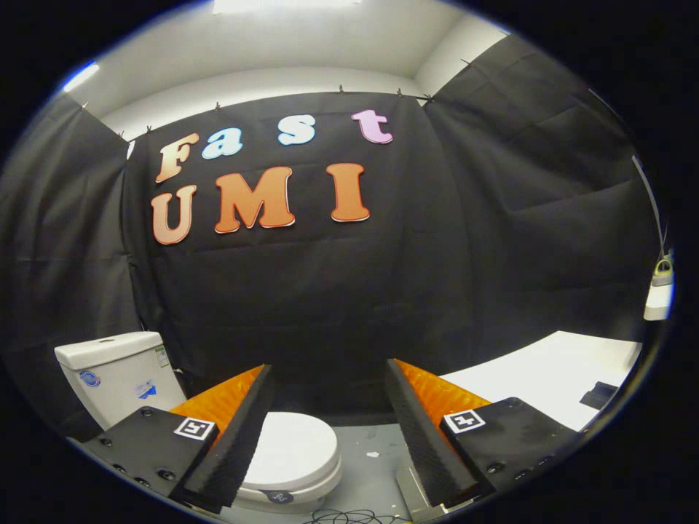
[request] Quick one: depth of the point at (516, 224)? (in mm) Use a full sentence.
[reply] The distance between the camera and the point at (516, 224) comes out to 941 millimetres.
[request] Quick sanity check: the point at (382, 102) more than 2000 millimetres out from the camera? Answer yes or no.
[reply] No
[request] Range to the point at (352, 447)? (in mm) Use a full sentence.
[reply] Looking through the camera, the point at (352, 447) is about 767 millimetres away.
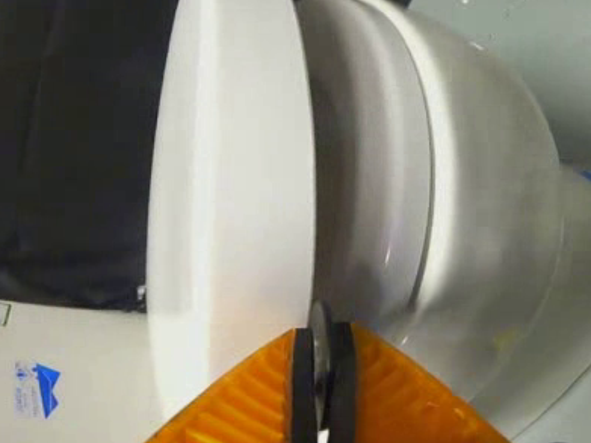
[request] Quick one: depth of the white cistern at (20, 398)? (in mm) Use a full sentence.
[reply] The distance between the camera and the white cistern at (20, 398) comes out to 451 millimetres.
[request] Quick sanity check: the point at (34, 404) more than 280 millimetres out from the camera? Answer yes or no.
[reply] Yes
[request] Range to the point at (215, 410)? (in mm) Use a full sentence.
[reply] Looking through the camera, the point at (215, 410) is about 108 millimetres away.
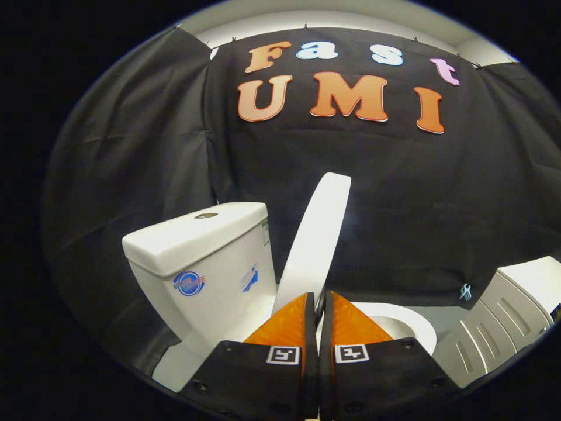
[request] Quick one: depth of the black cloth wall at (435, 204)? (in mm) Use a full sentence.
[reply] The distance between the camera and the black cloth wall at (435, 204) comes out to 786 millimetres.
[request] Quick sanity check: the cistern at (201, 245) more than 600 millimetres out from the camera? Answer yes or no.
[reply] No
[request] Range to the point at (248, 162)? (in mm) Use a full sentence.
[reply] Looking through the camera, the point at (248, 162) is about 1108 millimetres away.
